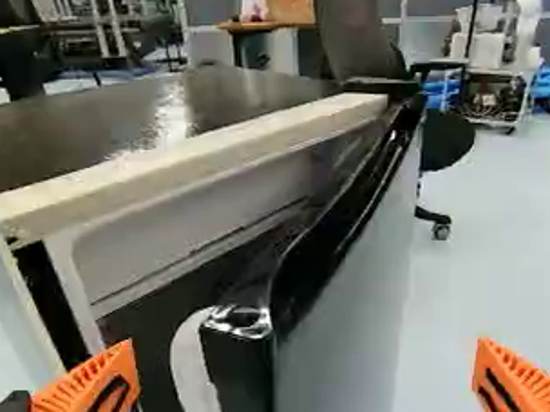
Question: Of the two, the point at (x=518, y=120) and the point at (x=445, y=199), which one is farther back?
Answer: The point at (x=518, y=120)

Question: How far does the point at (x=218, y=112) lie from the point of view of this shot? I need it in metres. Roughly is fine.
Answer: 0.5 m

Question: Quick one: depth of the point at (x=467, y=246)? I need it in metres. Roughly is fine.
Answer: 1.7 m

